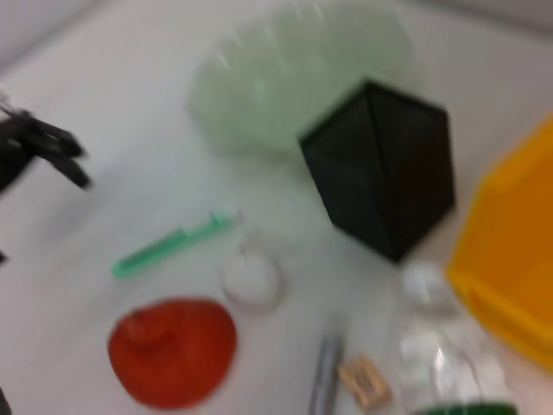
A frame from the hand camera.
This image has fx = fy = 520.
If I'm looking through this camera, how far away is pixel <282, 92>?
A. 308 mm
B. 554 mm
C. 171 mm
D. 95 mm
B
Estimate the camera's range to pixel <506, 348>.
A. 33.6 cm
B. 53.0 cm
A
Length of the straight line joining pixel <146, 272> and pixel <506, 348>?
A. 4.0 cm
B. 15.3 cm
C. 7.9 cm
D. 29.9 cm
D
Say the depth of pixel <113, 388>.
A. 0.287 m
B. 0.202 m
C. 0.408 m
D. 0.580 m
C
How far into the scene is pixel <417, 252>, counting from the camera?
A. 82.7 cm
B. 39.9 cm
B
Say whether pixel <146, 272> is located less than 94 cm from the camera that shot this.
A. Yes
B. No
A
